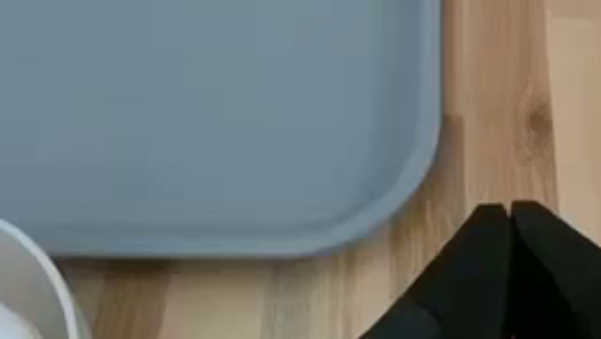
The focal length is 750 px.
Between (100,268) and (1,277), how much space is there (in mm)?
57

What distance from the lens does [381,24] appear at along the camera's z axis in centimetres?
39.5

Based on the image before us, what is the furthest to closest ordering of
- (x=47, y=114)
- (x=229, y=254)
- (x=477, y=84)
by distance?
(x=47, y=114) > (x=477, y=84) > (x=229, y=254)

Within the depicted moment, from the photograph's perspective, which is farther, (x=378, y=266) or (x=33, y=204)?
(x=33, y=204)

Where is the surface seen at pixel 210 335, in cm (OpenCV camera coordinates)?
(-3.6, 7.1, 34.4)

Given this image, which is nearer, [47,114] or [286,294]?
[286,294]

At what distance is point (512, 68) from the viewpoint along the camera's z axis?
372 mm

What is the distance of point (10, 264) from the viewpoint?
0.308 metres

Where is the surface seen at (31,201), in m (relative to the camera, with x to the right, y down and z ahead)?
(-0.125, 0.014, 0.388)

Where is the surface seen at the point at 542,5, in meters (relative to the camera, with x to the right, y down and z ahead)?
(0.131, -0.089, 0.385)

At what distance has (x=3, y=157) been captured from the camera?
0.402 meters

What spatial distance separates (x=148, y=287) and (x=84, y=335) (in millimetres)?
68

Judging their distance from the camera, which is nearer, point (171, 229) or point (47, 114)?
point (171, 229)

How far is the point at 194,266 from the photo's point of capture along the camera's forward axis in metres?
0.359

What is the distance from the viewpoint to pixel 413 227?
34.6 centimetres

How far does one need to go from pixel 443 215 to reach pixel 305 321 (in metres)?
0.078

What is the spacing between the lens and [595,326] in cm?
6.6

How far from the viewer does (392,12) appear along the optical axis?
0.397 meters

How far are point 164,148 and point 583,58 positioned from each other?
0.711ft

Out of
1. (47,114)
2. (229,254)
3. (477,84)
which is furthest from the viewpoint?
(47,114)

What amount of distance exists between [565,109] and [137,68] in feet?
0.734

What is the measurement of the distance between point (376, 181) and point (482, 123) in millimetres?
61

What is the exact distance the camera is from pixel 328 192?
1.175 feet
